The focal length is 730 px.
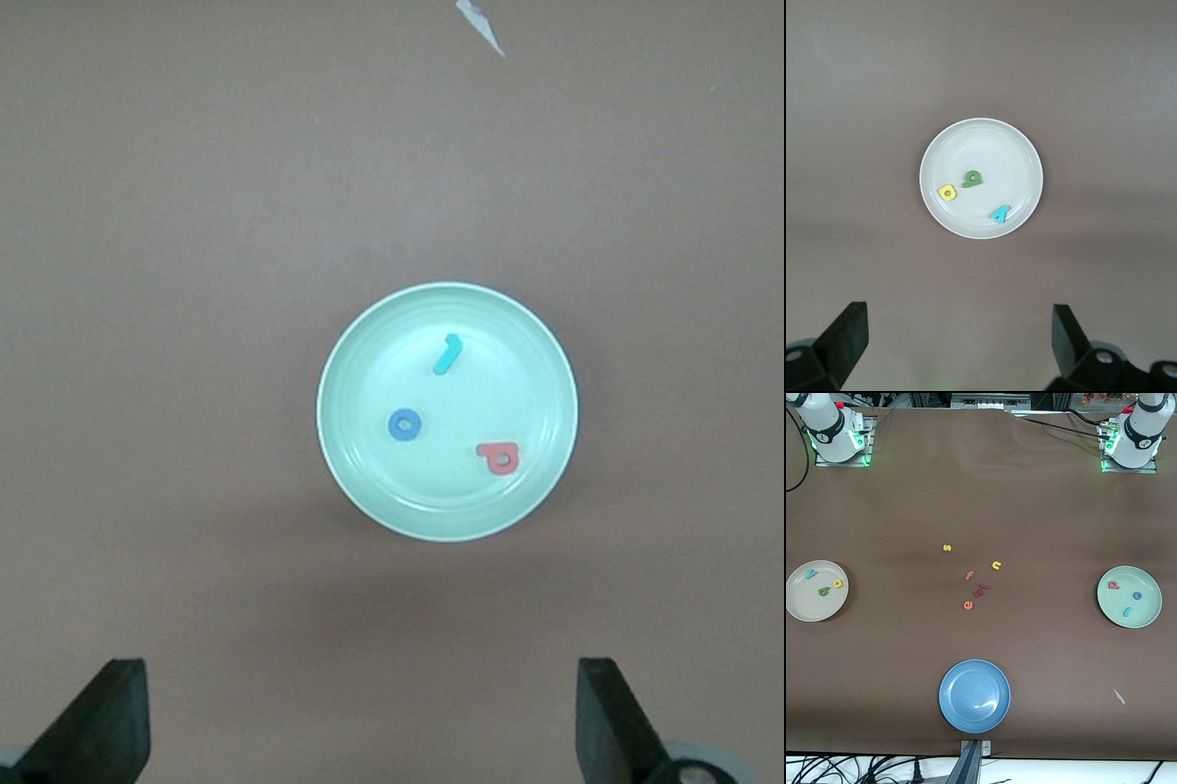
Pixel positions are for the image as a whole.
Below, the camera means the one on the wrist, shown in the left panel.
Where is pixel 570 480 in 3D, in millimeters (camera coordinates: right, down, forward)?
(143, 71, 575)

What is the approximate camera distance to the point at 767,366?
22.21 inches

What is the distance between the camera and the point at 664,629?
58.3 cm

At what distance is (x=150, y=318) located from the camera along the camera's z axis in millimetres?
571

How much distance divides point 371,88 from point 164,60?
15.9cm

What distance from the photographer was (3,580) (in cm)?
59.2

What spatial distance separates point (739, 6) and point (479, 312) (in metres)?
0.303

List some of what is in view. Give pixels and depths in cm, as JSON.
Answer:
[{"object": "green plate", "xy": [508, 357], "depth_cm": 55.9}]

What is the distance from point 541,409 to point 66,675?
443 millimetres

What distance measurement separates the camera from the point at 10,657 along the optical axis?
59.8 cm

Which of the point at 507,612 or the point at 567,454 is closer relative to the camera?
the point at 567,454

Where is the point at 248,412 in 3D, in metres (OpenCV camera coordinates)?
(-0.113, 0.016, 0.576)

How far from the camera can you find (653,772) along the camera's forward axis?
0.110 m

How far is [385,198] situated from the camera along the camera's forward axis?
56.0 centimetres

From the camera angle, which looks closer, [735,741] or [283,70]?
[283,70]

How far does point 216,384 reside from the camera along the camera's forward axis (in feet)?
1.885

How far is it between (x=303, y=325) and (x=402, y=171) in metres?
0.140
